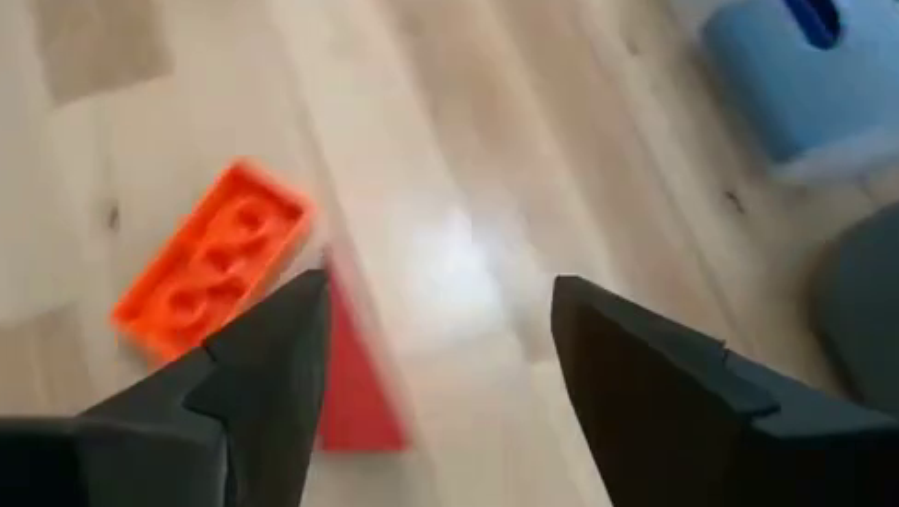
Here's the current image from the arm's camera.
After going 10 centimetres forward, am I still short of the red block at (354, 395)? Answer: No
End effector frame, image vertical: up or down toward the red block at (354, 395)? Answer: Down
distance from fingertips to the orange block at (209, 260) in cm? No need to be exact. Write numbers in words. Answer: Eleven centimetres
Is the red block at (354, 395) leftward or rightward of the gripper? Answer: Left
